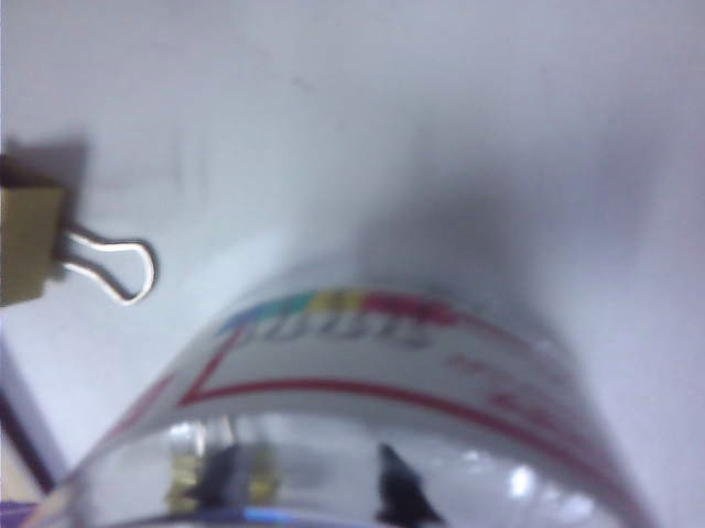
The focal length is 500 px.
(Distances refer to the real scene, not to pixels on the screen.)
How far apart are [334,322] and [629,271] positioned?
53 mm

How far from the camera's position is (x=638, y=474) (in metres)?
0.104

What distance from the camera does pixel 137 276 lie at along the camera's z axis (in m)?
0.102

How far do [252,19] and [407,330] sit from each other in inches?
2.31

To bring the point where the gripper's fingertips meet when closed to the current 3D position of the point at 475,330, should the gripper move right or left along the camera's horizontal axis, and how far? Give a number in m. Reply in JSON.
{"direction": "right", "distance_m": 0.030}

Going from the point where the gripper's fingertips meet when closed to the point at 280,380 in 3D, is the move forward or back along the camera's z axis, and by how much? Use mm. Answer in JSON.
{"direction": "back", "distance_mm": 17}

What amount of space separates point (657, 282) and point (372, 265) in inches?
2.01

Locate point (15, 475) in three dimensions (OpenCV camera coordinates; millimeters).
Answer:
(-83, 51, 120)

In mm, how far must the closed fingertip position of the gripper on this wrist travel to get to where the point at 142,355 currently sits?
45

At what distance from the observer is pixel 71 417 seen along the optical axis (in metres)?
0.118

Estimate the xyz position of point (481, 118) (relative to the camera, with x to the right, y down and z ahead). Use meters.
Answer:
(0.020, -0.025, 0.084)

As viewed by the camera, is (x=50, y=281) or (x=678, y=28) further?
(x=50, y=281)

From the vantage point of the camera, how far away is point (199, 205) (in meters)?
0.095

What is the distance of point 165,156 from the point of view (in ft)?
0.304

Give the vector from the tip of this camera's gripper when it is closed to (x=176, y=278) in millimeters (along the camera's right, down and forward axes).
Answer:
(-28, -35, 6)

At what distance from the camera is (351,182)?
0.296 ft

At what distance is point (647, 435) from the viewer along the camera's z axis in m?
0.101

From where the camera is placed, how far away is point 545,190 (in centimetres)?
8.7

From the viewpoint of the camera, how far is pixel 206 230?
97 millimetres

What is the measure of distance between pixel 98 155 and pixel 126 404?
5.6 cm

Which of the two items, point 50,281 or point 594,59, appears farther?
point 50,281

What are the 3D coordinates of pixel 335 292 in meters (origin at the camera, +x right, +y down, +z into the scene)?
(-0.005, 0.005, 0.096)

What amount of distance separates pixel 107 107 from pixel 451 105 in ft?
0.200
